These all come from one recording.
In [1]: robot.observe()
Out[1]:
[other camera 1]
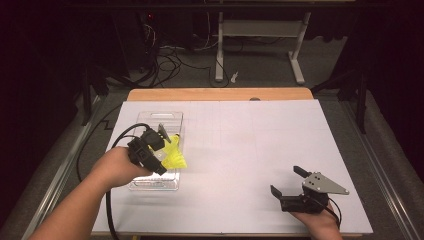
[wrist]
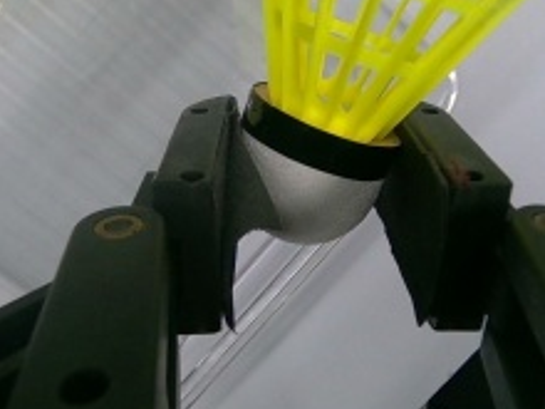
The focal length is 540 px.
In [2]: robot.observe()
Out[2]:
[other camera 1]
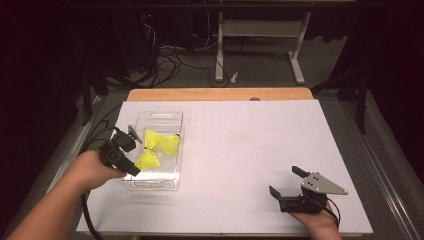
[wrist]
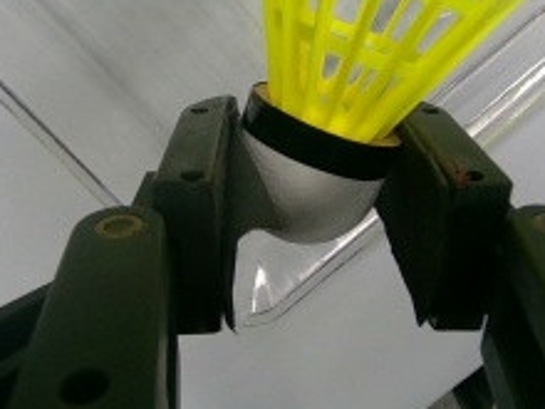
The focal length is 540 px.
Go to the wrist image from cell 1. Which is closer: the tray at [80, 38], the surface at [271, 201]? the surface at [271, 201]
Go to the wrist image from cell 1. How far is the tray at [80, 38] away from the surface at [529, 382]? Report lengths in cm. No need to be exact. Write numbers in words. seventeen centimetres
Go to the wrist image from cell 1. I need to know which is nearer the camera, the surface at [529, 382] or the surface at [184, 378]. the surface at [529, 382]
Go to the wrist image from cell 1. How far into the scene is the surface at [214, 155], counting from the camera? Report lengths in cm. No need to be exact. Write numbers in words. nine centimetres
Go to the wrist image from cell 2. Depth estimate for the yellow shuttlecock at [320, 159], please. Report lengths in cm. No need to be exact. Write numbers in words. nine centimetres
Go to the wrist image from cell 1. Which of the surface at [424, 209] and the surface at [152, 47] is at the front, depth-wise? the surface at [424, 209]
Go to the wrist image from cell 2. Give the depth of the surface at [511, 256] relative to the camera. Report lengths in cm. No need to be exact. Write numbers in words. eight centimetres
